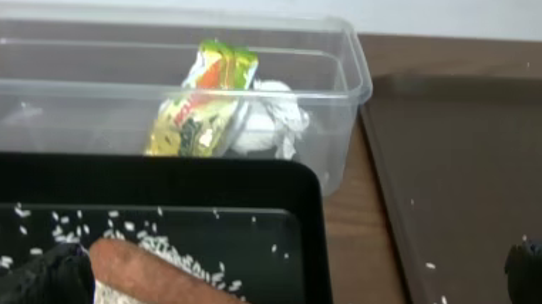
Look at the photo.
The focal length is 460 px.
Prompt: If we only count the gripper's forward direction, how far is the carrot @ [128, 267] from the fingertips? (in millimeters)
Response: Looks like 119 mm.

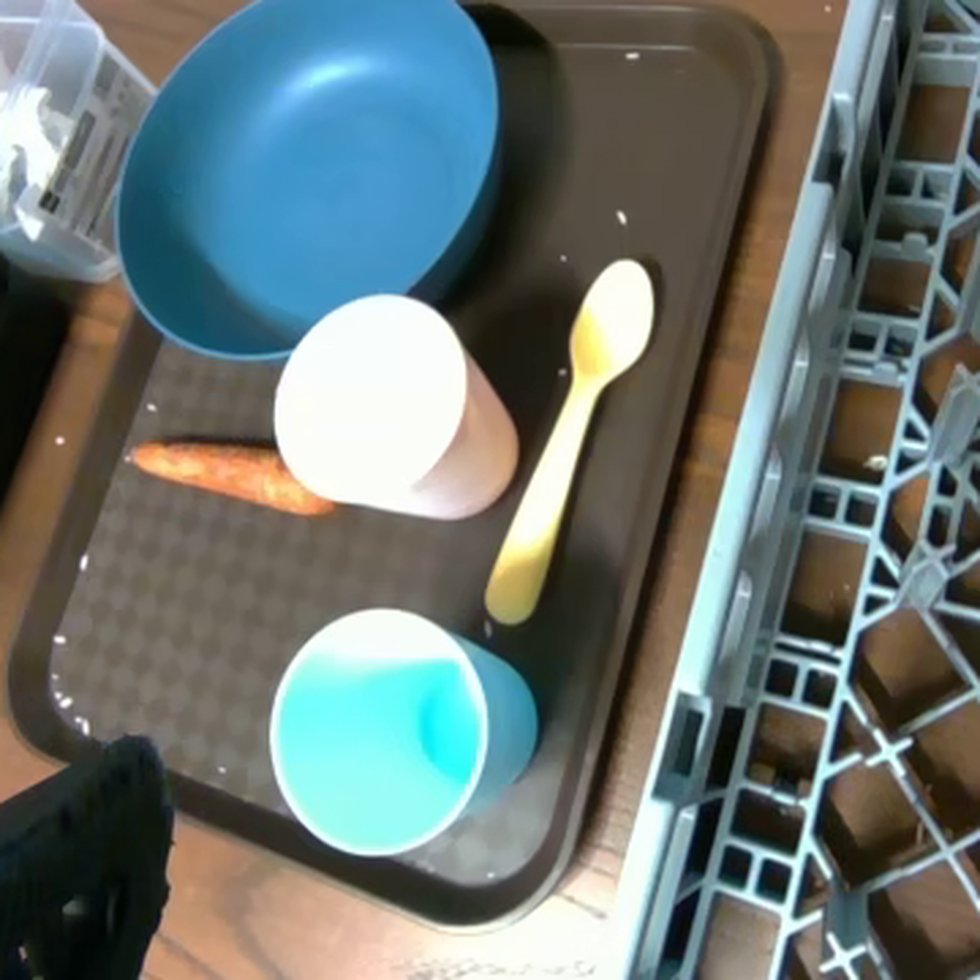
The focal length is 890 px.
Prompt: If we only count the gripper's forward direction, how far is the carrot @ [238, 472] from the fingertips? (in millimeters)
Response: Looks like 292 mm.

